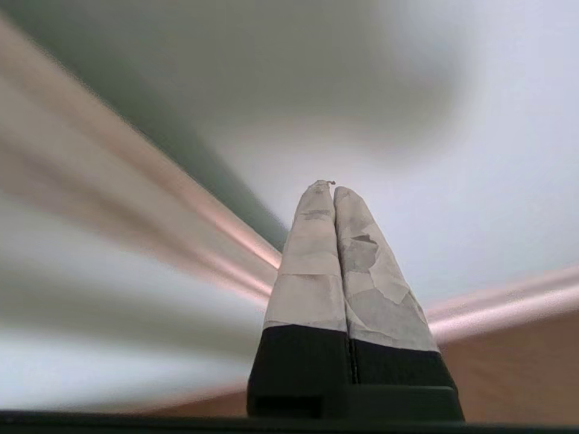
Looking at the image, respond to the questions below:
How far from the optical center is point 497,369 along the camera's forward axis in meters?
0.61

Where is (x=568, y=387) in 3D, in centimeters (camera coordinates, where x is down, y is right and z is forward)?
(26.0, 42.4, 57.6)

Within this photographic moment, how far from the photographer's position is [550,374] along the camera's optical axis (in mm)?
589

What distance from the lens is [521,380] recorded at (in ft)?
1.96

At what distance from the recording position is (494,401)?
23.61 inches

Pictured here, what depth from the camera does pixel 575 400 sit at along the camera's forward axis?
56.9cm

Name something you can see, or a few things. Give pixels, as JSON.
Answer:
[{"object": "frame rail", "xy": [558, 296]}, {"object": "pale glass", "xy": [541, 151]}]

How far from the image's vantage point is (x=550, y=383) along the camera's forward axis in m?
0.59

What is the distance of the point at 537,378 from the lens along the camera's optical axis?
0.59m

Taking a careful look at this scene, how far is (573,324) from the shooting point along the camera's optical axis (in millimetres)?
603
